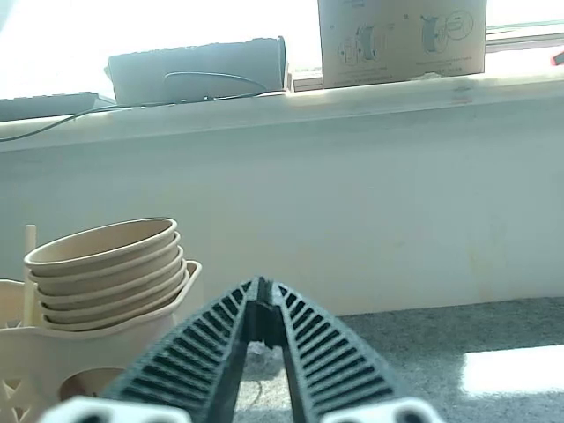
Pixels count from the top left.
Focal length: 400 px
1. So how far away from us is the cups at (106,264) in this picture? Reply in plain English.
I'd estimate 0.181m.
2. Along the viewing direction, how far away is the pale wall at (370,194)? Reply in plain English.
Roughly 0.474m.
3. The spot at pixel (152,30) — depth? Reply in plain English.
Depth: 0.771m.
